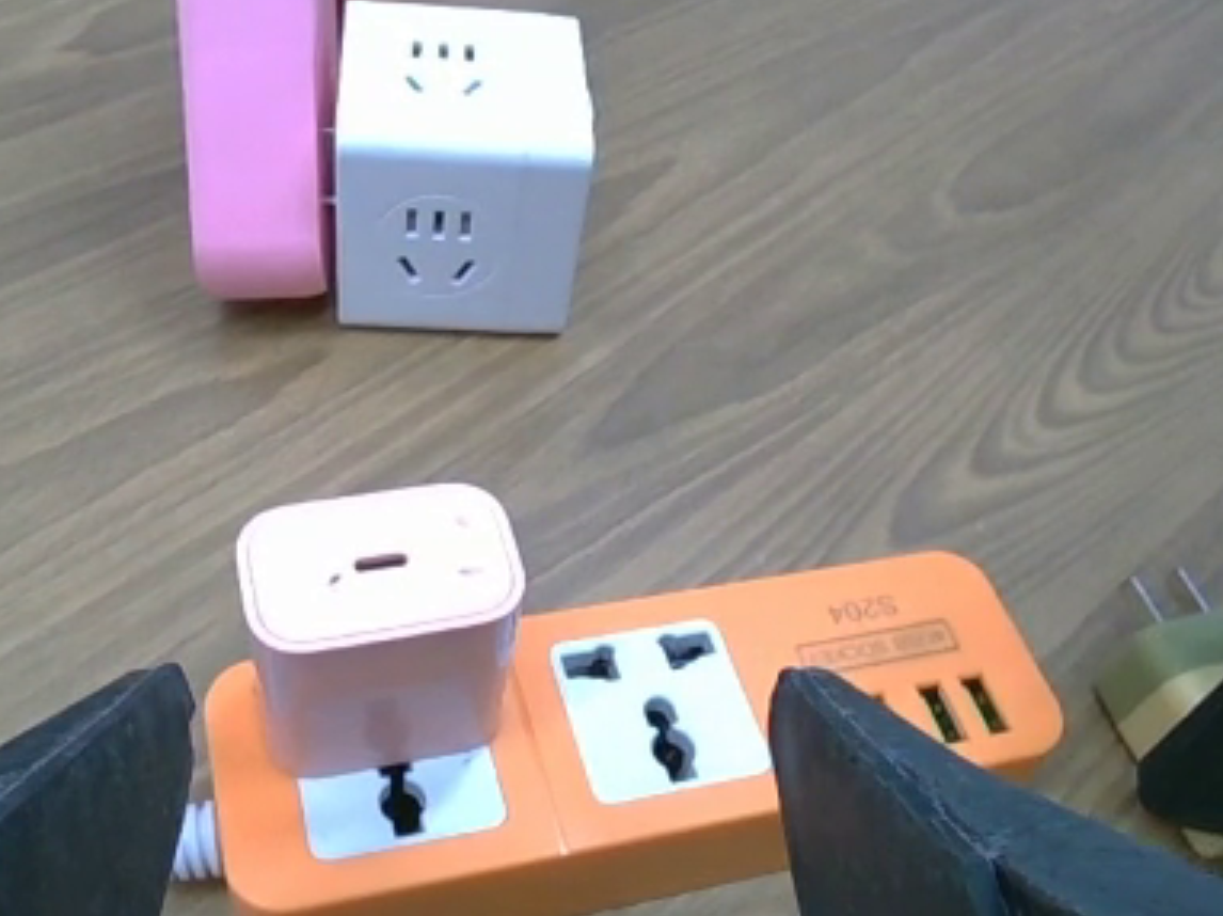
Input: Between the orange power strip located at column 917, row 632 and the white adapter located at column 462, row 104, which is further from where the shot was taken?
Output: Looks like the white adapter.
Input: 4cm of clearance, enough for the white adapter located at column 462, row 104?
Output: no
